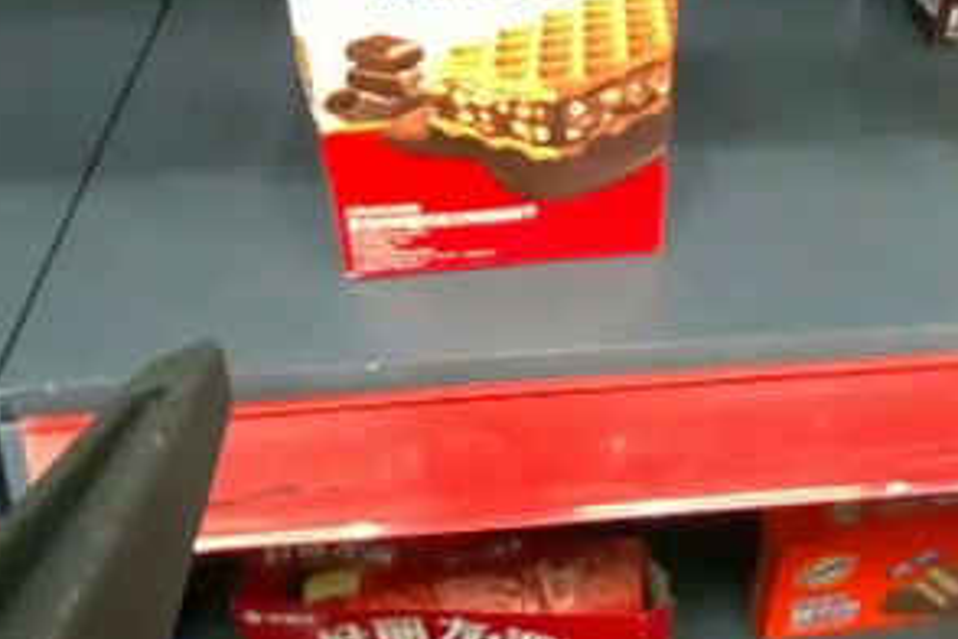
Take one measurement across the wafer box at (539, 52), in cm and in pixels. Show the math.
Real size ~ 10.6 cm
Endpoints: (298, 52), (676, 52)
Size in pixels = 676 - 298 = 378 px
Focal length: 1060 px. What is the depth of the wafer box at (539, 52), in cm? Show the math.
Distance from the camera = focal length * real size / size in pixels = 1060 * 10.6 / 378 = 29.7 cm
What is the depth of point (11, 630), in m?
0.084
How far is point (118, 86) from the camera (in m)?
0.419
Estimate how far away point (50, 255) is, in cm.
33.6
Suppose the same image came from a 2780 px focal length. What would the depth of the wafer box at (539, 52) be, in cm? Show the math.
Distance from the camera = focal length * real size / size in pixels = 2780 * 10.6 / 378 = 78.0 cm
